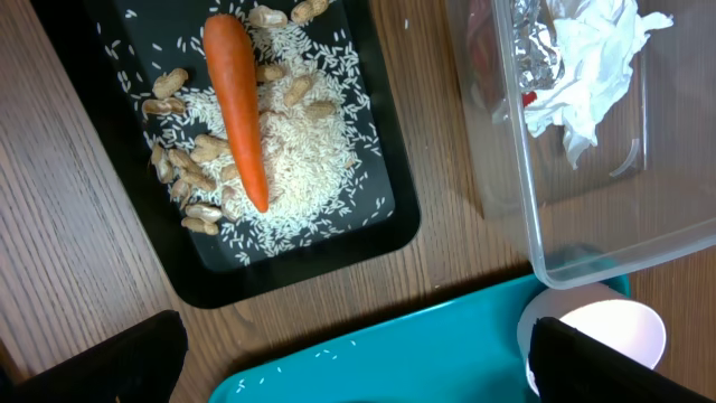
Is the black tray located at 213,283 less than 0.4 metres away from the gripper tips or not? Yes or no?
Yes.
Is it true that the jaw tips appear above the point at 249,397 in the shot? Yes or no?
Yes.
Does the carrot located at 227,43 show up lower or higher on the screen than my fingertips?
Higher.
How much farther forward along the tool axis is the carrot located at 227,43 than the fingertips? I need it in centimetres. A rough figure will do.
18
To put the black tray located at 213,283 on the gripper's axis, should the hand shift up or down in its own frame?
down
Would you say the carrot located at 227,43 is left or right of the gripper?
left
